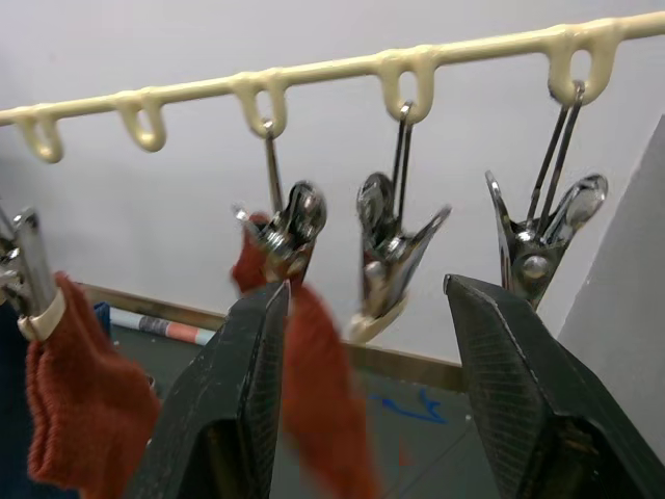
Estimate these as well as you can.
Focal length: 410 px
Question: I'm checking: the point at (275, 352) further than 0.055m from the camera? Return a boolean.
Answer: True

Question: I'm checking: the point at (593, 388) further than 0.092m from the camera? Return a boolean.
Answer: False

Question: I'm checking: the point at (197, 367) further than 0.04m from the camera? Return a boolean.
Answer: True

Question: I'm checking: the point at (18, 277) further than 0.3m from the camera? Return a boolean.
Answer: False

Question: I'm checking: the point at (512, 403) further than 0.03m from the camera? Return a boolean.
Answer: True

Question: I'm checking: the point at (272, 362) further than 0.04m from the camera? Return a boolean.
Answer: True

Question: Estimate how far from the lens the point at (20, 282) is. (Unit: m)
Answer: About 0.167m.

